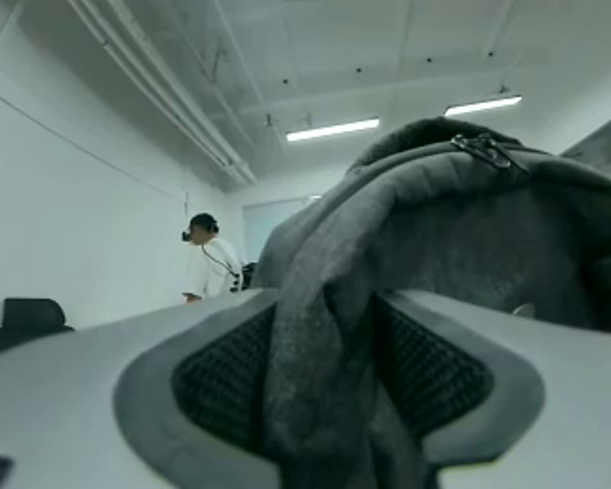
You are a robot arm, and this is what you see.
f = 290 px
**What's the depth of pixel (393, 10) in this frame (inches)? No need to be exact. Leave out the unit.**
87

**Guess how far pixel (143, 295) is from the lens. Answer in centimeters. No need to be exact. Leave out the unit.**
221

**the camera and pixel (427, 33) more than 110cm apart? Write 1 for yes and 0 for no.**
1

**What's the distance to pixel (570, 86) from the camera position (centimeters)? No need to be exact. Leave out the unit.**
282

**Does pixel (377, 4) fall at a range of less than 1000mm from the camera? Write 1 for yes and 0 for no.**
0

